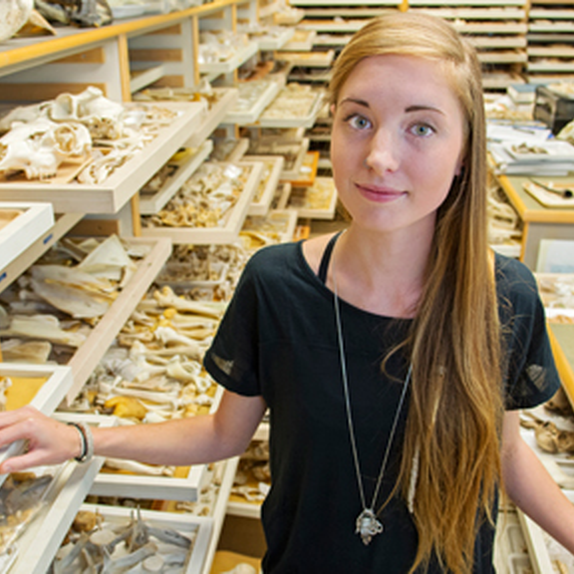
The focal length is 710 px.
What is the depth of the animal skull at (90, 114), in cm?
209.4
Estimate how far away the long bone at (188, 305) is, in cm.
280.9
